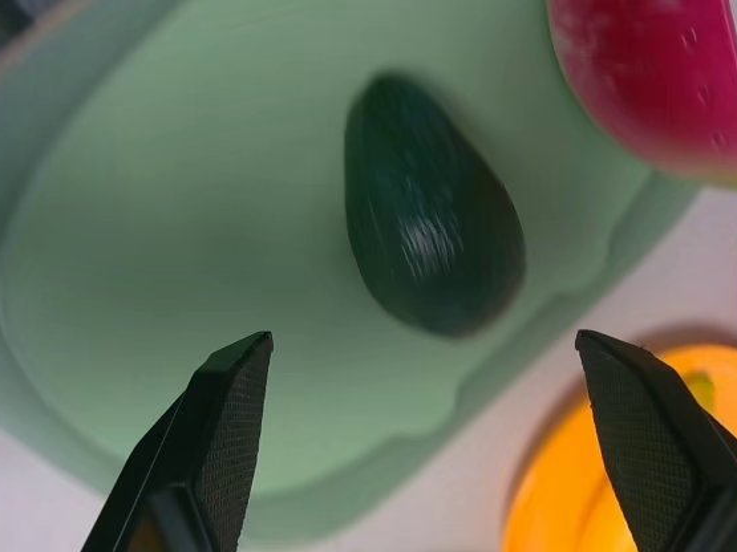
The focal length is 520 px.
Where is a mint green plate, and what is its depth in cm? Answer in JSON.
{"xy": [154, 226], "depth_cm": 18.6}
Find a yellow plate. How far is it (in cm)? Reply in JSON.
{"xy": [567, 527], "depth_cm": 28.2}
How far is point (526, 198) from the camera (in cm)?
22.4
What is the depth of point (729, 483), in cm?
7.5
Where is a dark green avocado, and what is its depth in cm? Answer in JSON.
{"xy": [434, 231], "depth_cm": 17.4}
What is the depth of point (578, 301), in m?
0.248
